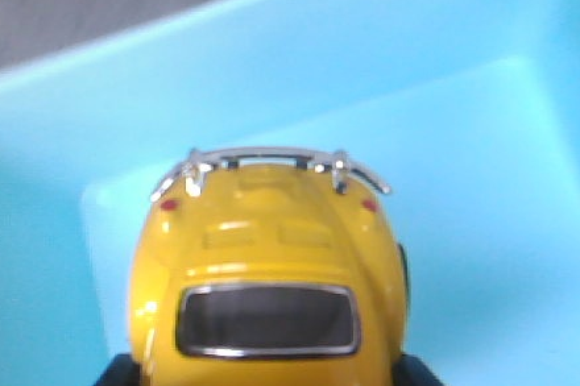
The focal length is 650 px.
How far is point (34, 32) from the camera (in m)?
0.33
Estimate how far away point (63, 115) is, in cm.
23.4
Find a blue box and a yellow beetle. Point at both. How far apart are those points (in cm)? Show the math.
Blue box: at (512, 92), depth ≈ 27.1 cm
Yellow beetle: at (269, 281), depth ≈ 9.7 cm
Difference in the image plane ≈ 12.4 cm
Depth difference = 27.1 − 9.7 = 17.4 cm
Total distance = √(difference in the image plane² + depth difference²) = √(12.4² + 17.4²) = 21.4 cm
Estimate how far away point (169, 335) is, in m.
0.10
